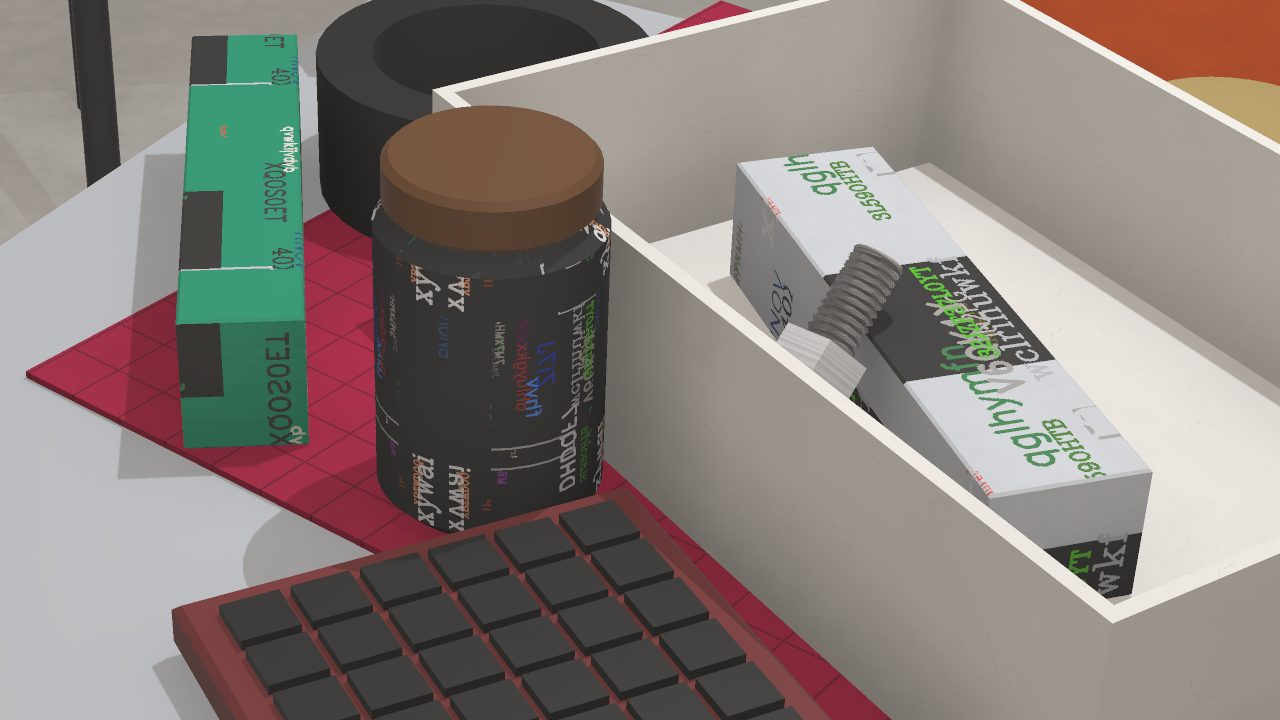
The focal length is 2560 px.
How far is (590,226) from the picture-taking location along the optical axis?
0.667m

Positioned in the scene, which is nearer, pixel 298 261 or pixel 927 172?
pixel 298 261

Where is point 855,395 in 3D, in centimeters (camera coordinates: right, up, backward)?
(6.1, -1.0, -72.9)

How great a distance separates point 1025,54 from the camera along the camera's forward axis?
0.835m

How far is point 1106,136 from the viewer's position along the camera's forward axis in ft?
2.663

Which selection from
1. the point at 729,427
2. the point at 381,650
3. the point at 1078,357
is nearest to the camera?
the point at 381,650

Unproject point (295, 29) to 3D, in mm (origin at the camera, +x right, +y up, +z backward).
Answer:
(-350, 336, -2603)

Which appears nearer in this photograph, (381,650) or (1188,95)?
(381,650)

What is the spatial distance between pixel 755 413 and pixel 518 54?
27.4 cm

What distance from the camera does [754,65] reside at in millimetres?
826

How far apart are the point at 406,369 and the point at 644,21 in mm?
357

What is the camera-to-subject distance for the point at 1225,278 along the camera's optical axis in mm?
783

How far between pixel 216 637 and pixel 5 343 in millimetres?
184

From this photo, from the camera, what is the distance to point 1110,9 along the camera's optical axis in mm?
2069

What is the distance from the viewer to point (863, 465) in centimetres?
62.2

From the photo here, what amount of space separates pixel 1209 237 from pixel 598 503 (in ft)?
0.730

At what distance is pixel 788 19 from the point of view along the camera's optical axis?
825mm

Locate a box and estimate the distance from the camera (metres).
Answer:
[242, 247], 0.745 metres
